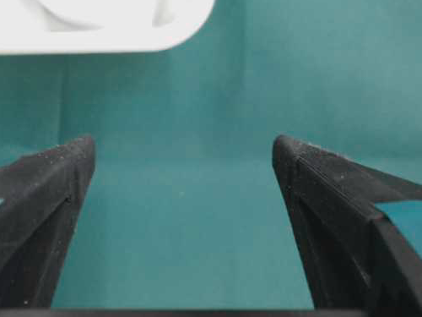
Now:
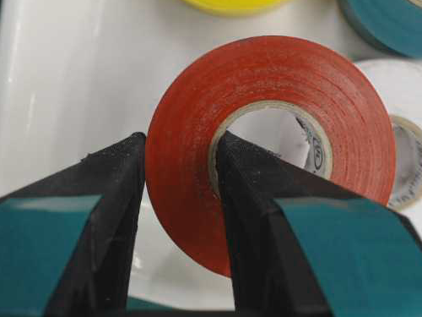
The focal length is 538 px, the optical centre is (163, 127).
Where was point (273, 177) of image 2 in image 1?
on the gripper
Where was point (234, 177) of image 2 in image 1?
on the gripper
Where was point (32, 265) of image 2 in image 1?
on the gripper
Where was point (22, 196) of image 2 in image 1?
on the gripper
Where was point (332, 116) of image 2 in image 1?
out of view
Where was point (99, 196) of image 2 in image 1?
on the gripper
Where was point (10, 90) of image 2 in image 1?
out of view
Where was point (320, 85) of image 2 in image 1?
out of view
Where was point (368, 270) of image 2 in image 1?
on the gripper
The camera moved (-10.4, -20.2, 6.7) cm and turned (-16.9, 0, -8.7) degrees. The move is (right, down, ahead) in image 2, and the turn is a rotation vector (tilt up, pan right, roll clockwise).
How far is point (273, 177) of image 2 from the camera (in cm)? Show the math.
Match in image 1: it moves with the camera, so can't triangulate
Depth: about 11.2 cm
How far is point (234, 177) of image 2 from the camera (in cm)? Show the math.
Match in image 1: it moves with the camera, so can't triangulate
Depth: about 11.9 cm
